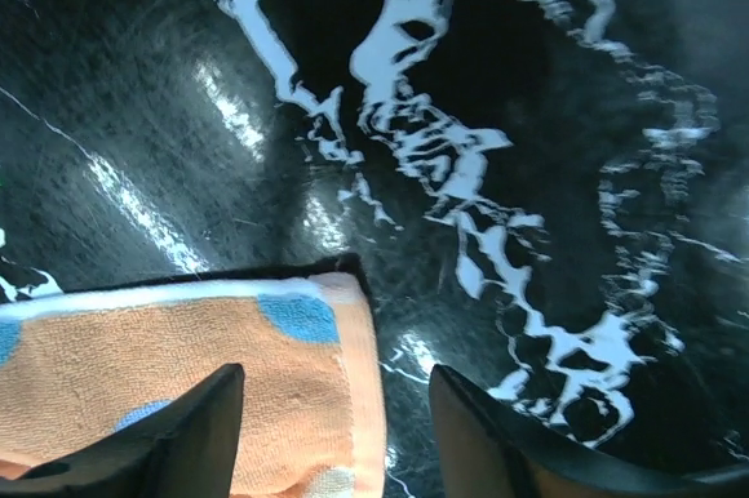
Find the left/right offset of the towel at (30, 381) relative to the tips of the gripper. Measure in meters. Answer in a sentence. Lining my fingers up with the towel at (30, 381) takes a sideways move of 0.107 meters to the left.
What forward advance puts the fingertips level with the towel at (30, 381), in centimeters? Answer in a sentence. The forward offset of the towel at (30, 381) from the gripper's fingertips along the gripper's axis is 1.3 centimeters.
